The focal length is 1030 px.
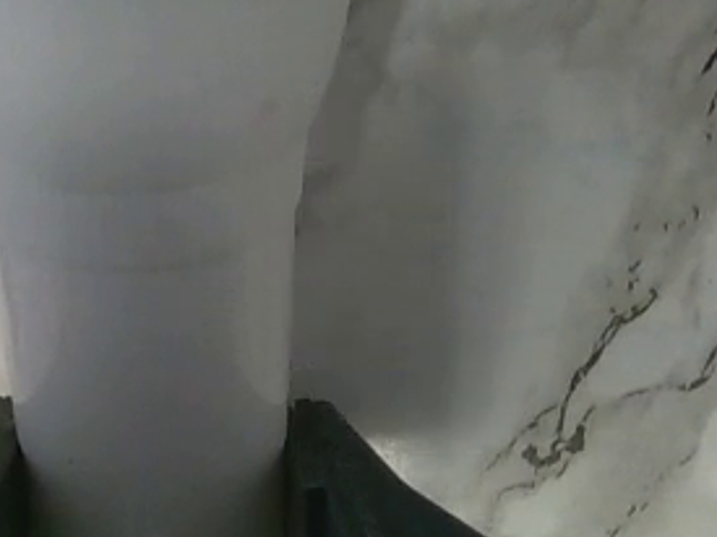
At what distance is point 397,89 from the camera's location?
0.435ft

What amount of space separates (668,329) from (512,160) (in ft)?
0.099

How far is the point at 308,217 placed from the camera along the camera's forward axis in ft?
0.464

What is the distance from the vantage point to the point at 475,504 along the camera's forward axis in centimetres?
15.4

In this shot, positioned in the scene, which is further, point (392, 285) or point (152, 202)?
point (392, 285)

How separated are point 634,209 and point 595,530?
0.159ft

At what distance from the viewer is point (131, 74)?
88mm

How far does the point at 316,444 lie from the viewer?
12.1 cm

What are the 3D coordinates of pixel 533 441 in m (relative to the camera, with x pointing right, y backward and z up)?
(0.024, -0.148, -0.024)

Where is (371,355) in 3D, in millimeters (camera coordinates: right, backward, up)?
(2, -148, -12)

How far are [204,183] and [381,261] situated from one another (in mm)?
47

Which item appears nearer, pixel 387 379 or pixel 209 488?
pixel 209 488

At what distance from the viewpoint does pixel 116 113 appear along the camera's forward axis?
0.296 ft

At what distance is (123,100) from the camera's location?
0.090 m

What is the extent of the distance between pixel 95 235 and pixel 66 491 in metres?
0.037

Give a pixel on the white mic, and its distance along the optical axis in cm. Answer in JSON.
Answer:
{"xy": [149, 235], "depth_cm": 10.0}

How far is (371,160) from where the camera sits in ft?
0.449
